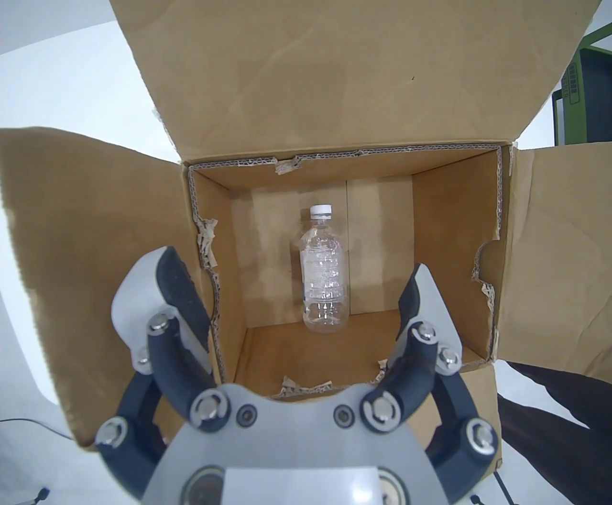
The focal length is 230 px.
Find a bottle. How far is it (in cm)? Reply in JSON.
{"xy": [322, 255], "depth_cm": 33.6}
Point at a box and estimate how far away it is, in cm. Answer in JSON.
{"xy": [285, 107], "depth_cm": 16.0}
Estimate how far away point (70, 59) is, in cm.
29.1
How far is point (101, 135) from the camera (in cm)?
31.5
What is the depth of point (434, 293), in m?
0.104
